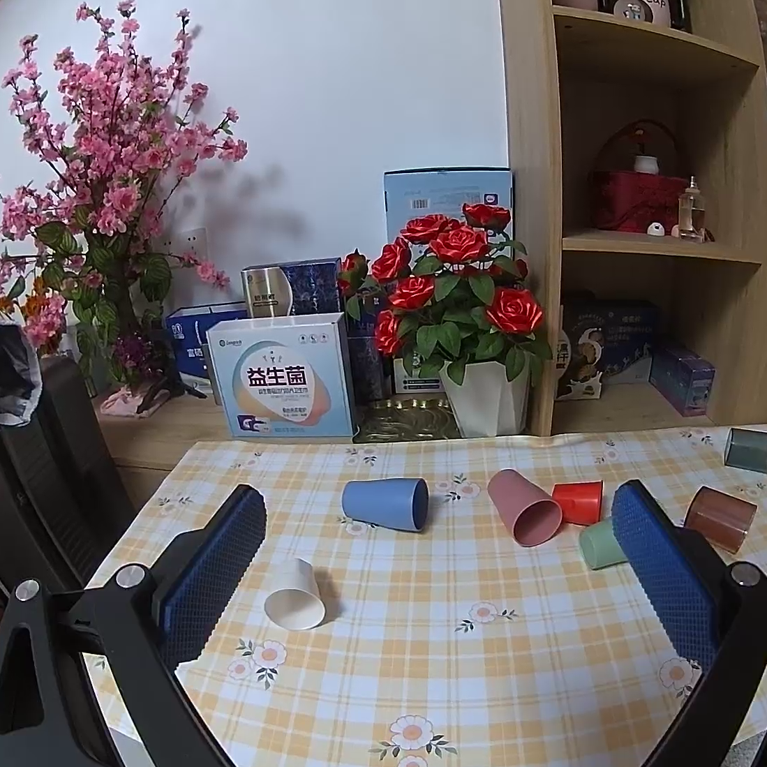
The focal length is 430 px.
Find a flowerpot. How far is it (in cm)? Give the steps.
Pixel: (487, 403)
Edges: (449, 400), (526, 398)
Apparent span = sqrt((526 - 449)^2 + (400 - 398)^2) = 77 px
Real span: about 13.6 cm
Distance from the camera = focal length * real span / apparent span = 430 * 13.6 / 77 = 75.9 cm
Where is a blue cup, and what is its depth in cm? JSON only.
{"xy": [394, 501], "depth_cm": 53.1}
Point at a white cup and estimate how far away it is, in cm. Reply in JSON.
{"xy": [293, 605], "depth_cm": 41.5}
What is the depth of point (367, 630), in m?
0.40
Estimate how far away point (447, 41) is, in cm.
80.1
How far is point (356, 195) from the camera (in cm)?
94.8
